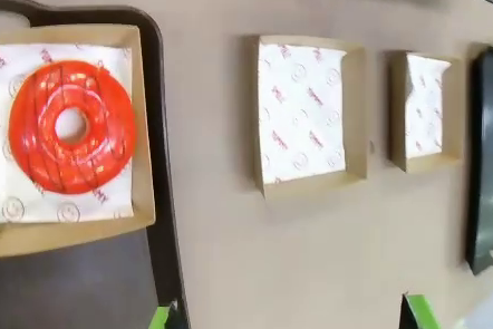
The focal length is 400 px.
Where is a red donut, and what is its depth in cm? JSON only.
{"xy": [65, 166], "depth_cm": 23.5}
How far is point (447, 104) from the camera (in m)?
0.556
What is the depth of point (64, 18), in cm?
23.2
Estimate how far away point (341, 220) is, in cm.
45.6
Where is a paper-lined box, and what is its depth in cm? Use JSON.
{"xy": [310, 79], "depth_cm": 39.9}
